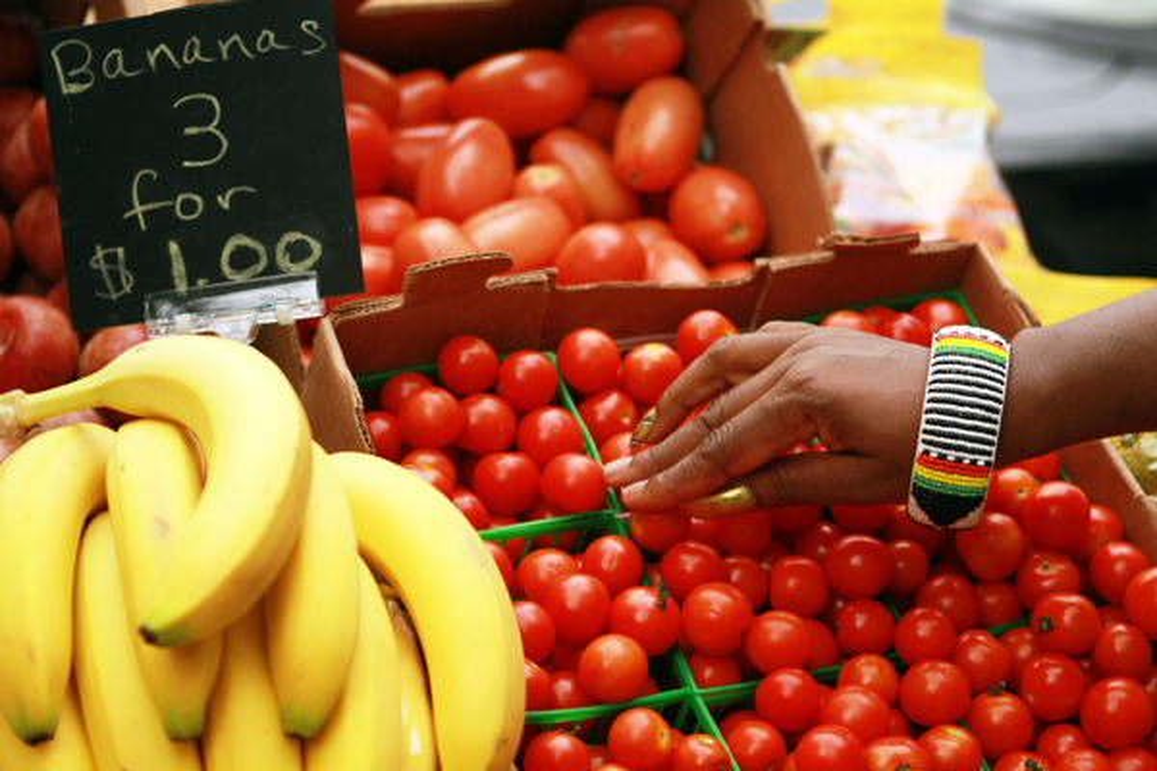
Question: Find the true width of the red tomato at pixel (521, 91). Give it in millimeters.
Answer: Approx. 46 millimeters.

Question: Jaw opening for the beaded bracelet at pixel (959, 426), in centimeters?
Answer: Approx. 2.7 centimeters.

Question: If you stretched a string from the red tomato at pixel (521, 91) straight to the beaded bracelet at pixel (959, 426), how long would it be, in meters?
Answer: Approx. 0.357 meters.

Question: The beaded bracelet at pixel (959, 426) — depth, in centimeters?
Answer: Approx. 42.6 centimeters.

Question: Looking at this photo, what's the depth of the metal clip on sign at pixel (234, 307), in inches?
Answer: Approx. 19.8 inches.

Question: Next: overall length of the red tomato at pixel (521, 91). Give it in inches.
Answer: Approx. 3.0 inches.

